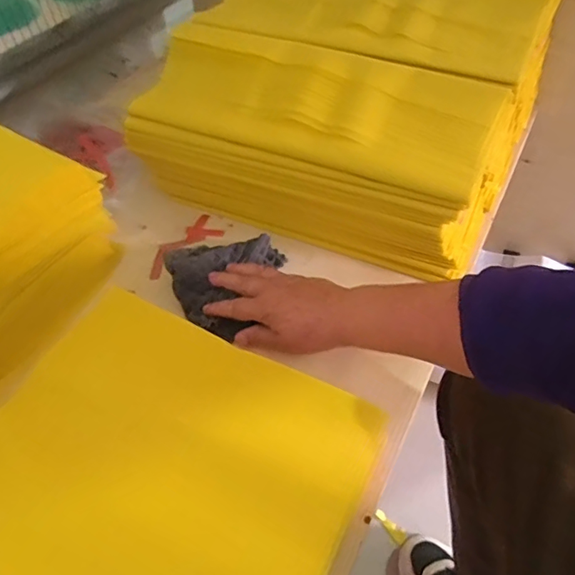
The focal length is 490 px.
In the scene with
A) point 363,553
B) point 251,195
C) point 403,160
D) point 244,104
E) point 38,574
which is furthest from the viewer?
point 363,553

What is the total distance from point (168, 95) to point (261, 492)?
1.283 ft

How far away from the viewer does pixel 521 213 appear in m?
0.877

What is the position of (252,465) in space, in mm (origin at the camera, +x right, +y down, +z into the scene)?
(-25, 128, 363)

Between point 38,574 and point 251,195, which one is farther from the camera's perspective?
point 251,195

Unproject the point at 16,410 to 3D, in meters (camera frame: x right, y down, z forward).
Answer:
(-0.209, 0.095, 0.400)

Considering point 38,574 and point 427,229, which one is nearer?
point 38,574

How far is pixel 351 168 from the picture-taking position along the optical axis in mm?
438

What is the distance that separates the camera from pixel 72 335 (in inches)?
16.76

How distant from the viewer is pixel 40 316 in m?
0.508

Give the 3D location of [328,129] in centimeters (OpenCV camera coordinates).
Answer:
(3.8, -14.5, 44.9)

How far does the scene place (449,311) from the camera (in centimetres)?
35.3

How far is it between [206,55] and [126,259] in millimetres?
241

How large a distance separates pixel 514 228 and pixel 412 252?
504mm

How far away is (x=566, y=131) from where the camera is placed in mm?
742

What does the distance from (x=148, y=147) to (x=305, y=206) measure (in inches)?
7.41

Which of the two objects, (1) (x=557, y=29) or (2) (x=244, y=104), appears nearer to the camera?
(2) (x=244, y=104)

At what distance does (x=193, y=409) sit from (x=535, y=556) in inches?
11.88

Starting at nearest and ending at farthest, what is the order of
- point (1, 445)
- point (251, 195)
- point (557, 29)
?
point (1, 445) → point (251, 195) → point (557, 29)

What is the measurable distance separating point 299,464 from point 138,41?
924mm

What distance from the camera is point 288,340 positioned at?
441mm

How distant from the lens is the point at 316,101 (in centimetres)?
46.0

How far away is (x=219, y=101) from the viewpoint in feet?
1.616
